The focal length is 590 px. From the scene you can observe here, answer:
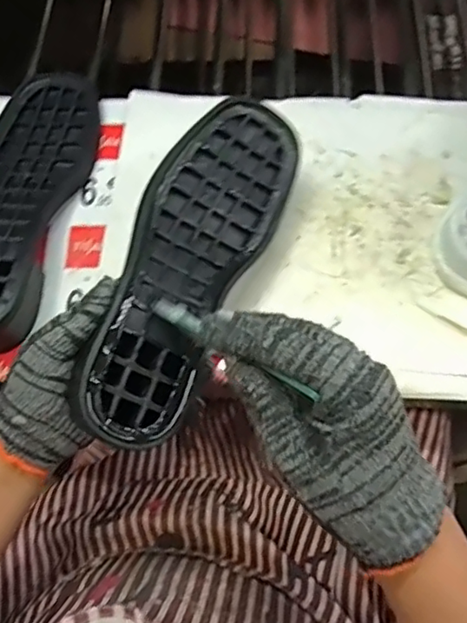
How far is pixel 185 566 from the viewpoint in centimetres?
43.2

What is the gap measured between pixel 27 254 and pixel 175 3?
2.896 feet

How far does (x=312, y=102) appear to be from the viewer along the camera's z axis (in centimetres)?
52.8

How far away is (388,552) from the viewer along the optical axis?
0.270 m

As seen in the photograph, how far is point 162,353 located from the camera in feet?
1.160

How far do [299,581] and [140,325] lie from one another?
256mm

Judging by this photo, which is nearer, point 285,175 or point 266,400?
point 266,400

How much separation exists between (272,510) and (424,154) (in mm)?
336

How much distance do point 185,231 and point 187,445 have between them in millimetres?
273

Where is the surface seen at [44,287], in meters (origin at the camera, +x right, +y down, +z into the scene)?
(-0.149, -0.019, 0.461)

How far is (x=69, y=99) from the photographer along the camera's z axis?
1.709 ft

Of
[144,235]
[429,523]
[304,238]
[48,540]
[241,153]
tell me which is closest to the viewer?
[429,523]

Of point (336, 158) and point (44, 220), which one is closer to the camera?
point (44, 220)

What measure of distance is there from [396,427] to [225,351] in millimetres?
84

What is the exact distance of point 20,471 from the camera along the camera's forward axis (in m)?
0.373

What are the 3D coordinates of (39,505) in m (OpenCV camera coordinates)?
(-0.178, 0.178, 0.539)

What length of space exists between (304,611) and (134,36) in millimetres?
902

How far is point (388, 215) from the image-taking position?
0.490 meters

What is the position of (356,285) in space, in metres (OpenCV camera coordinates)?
(0.096, -0.021, 0.465)

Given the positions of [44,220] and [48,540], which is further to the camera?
[48,540]

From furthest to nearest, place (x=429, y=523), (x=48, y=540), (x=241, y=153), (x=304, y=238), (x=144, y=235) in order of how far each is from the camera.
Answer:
(x=48, y=540)
(x=304, y=238)
(x=241, y=153)
(x=144, y=235)
(x=429, y=523)

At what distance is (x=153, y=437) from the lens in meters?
0.335

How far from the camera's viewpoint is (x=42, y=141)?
0.509 m
